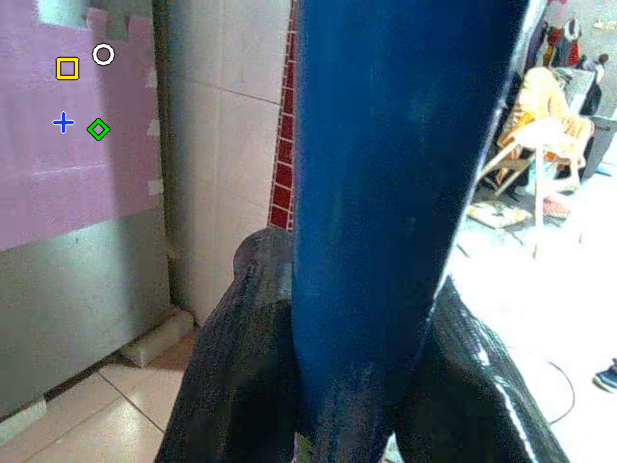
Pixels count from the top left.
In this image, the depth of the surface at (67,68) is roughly 694 millimetres.
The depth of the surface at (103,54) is 739 millimetres.
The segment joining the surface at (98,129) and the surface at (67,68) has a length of 119 millimetres.
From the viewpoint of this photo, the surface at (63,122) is 714 millimetres away.
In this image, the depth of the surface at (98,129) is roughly 774 millimetres.
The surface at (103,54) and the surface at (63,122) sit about 150 millimetres from each other.
